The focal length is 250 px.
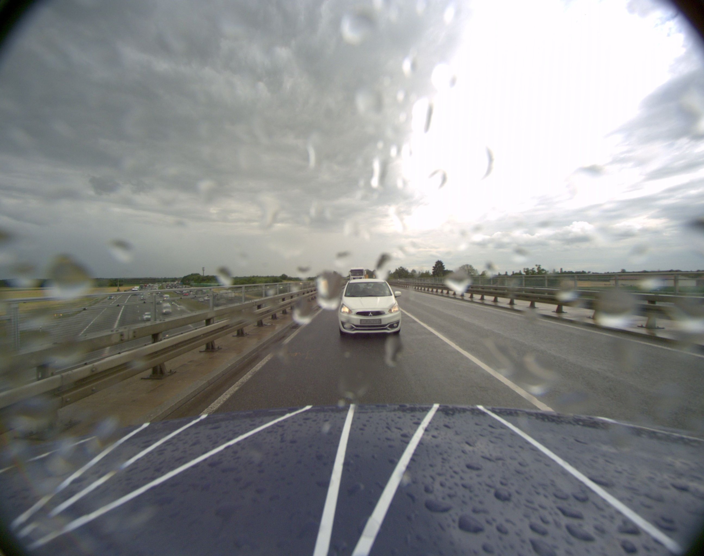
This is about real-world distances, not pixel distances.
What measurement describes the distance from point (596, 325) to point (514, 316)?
7.88 feet

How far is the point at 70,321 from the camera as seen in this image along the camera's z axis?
11.4 ft

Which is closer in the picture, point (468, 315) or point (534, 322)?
point (534, 322)

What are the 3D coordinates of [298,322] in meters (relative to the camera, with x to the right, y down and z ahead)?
(-2.05, 1.59, 9.34)

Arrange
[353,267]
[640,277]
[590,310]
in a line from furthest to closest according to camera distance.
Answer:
[353,267] → [640,277] → [590,310]

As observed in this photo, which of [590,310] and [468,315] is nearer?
[590,310]

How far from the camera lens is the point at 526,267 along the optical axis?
2154 inches

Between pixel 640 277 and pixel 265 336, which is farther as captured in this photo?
pixel 640 277

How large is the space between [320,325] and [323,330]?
942 mm

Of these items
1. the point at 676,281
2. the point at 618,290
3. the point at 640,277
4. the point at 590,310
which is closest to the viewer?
the point at 590,310

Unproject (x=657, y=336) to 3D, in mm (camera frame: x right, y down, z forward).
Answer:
(7060, 1295, 5744)

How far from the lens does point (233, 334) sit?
5.49 m

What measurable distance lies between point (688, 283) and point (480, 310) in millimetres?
5963

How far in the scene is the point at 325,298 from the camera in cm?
1919

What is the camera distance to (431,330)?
24.6 ft

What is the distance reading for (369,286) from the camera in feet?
25.8

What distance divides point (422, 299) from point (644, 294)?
998cm

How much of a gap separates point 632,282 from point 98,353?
14.8 metres

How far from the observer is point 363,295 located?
29.6ft

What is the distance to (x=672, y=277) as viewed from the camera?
809 centimetres

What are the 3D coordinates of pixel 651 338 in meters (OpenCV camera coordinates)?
(6.81, 1.31, 5.65)

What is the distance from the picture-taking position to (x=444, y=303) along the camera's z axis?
46.3 feet

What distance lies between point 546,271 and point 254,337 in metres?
62.6
